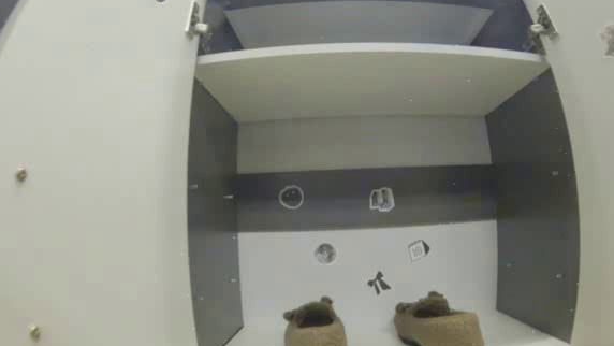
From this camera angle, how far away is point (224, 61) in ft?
1.251

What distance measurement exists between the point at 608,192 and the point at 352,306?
1.443ft

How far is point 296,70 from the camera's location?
0.410m

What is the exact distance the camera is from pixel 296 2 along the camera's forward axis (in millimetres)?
480

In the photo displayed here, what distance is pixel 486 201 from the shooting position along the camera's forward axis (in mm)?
551

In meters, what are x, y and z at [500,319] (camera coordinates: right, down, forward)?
(0.347, 0.292, 0.490)

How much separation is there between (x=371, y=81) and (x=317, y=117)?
0.559 feet

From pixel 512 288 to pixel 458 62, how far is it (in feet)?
1.419

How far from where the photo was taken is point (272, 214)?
57.9 cm

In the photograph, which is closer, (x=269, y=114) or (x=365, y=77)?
(x=365, y=77)

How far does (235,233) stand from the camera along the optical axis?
1.871 feet

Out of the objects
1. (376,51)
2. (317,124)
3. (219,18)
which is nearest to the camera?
(376,51)

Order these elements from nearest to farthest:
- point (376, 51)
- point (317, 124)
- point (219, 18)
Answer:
point (376, 51) < point (219, 18) < point (317, 124)

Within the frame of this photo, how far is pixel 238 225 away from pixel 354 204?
204mm

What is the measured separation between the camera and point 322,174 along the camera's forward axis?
0.582 meters

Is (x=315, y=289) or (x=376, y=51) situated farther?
(x=315, y=289)

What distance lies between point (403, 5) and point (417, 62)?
180 millimetres

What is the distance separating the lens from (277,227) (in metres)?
0.574

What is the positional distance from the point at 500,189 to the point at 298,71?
41.4 cm

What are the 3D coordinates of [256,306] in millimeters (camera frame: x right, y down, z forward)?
(-90, 264, 553)

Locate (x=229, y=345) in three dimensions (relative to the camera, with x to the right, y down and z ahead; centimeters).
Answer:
(-12.8, 31.5, 48.2)

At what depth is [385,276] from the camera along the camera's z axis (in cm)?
54.2

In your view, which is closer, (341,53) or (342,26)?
(341,53)
